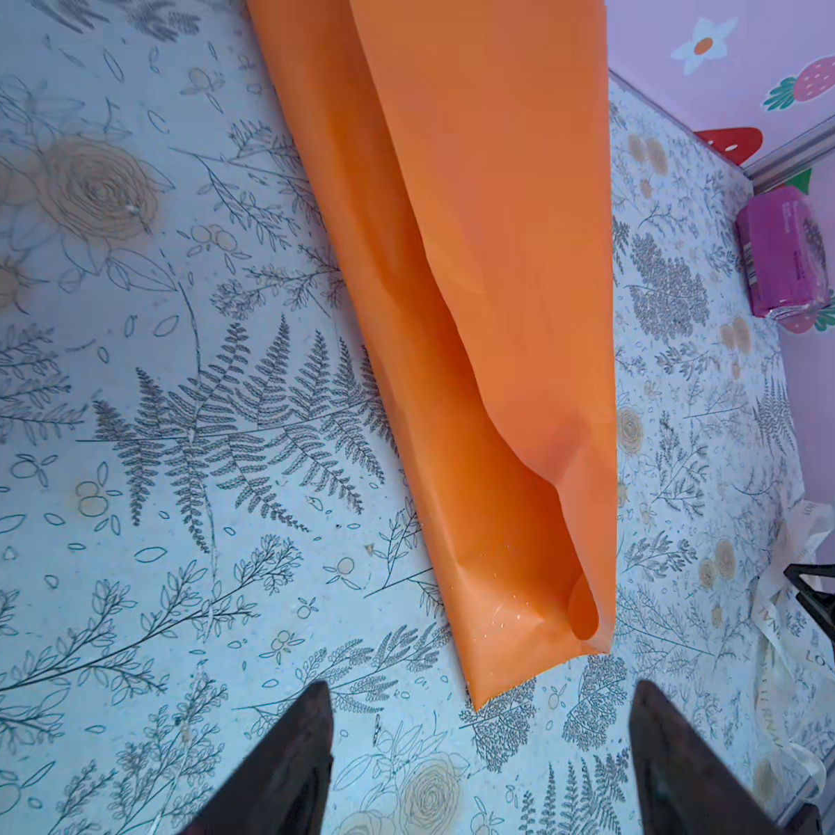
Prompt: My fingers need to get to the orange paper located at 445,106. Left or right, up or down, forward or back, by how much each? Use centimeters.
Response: left by 1.6 cm / up by 12.3 cm / forward by 22.5 cm

